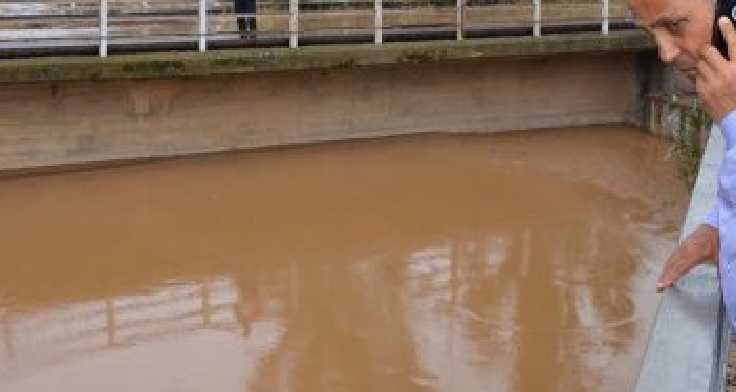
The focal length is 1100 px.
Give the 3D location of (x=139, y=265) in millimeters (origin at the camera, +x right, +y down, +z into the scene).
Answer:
(-2571, 774, 12354)

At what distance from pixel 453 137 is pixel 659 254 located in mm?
6111

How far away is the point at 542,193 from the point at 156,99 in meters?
5.70

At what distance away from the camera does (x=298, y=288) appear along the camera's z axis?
11663 millimetres

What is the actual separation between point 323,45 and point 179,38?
224 centimetres

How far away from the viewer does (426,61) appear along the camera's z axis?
17650mm

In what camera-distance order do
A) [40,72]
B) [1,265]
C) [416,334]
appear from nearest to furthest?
[416,334] → [1,265] → [40,72]

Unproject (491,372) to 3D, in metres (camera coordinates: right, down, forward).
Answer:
(1.03, 1.47, 9.44)

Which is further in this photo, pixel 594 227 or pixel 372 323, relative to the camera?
pixel 594 227

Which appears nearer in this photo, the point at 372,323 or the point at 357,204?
the point at 372,323

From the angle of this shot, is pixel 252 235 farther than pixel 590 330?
Yes

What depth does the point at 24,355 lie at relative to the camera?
9.84m

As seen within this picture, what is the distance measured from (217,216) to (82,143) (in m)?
2.92

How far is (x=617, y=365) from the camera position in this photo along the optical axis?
31.3 feet

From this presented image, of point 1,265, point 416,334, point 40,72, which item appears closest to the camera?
point 416,334

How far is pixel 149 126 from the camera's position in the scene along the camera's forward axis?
16.1 meters

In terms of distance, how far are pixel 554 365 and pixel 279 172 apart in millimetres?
7231

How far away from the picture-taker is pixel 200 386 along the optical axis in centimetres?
921

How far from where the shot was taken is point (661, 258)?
12.7 m

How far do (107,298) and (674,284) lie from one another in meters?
9.42

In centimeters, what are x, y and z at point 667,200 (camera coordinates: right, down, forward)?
(405, 4, 1525)

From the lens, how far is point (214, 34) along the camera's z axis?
16.5m

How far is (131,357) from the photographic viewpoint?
982 cm
